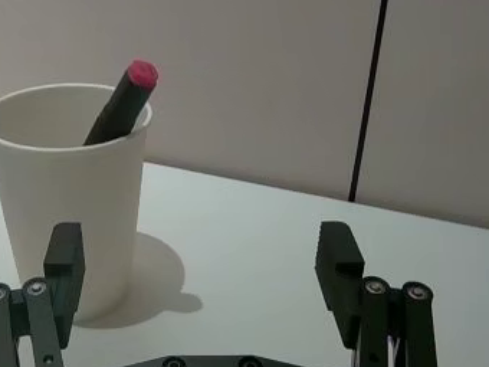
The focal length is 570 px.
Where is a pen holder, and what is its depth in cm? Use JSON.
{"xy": [62, 195], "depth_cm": 26.8}
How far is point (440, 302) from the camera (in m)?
0.332
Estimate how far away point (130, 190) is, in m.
0.293
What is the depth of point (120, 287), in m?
0.320
